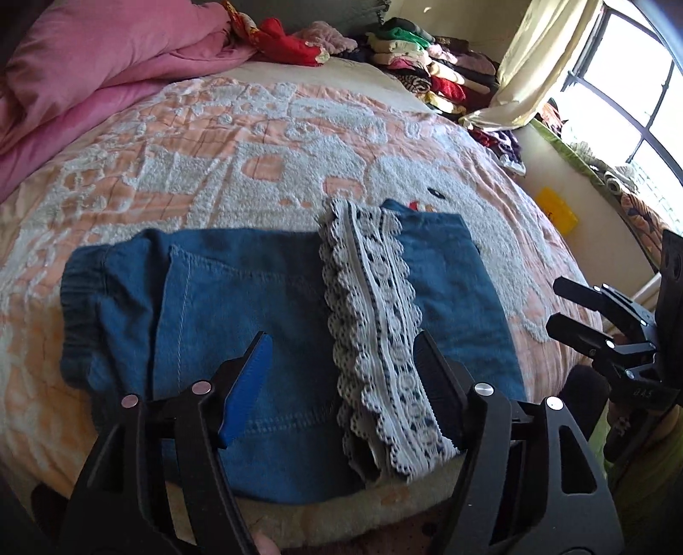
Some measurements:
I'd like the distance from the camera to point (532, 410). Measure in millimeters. 63 mm
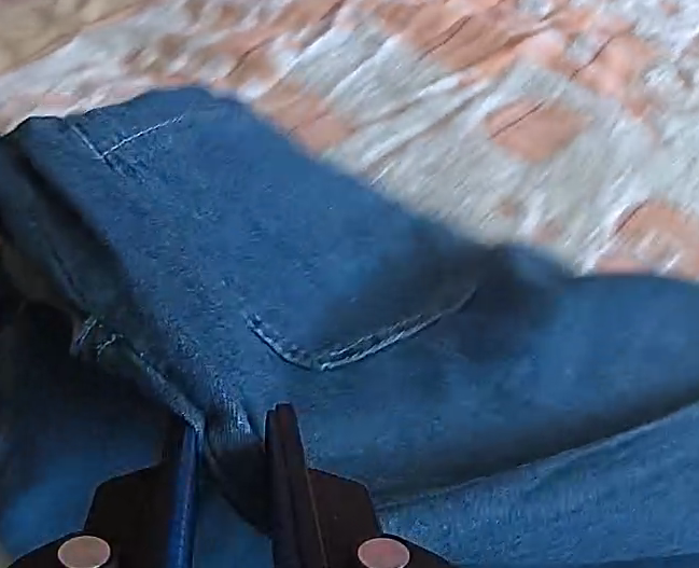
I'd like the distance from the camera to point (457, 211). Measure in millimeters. 279 mm
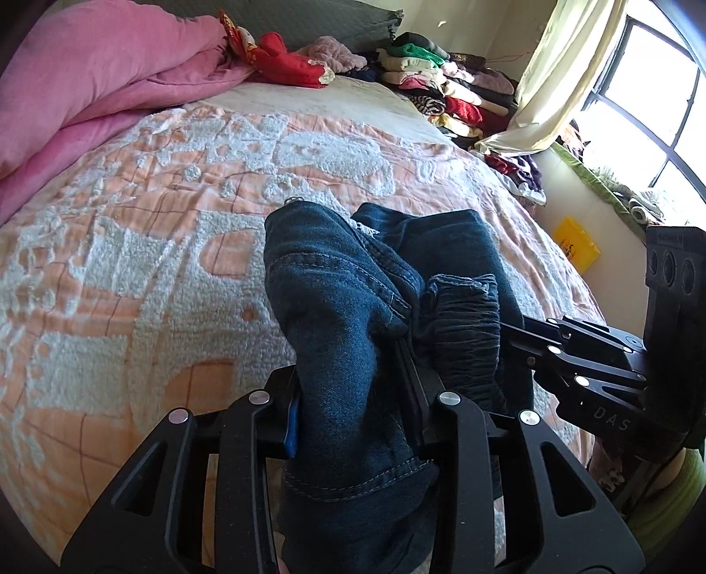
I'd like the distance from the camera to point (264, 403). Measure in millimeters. 74 mm
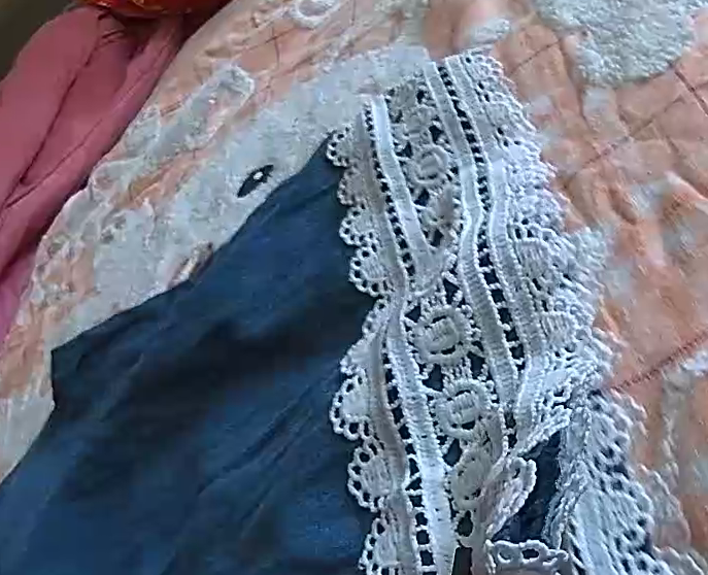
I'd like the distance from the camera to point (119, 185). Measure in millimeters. 649 mm
